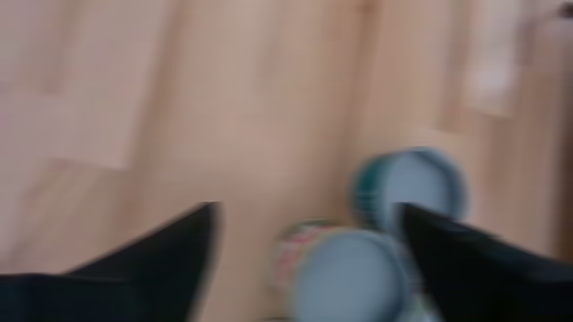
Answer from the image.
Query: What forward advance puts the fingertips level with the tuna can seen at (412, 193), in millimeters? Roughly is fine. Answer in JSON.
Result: {"estimate_mm": 70}
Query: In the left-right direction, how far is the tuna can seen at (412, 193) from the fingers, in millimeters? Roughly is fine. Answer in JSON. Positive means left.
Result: {"left_mm": -71}
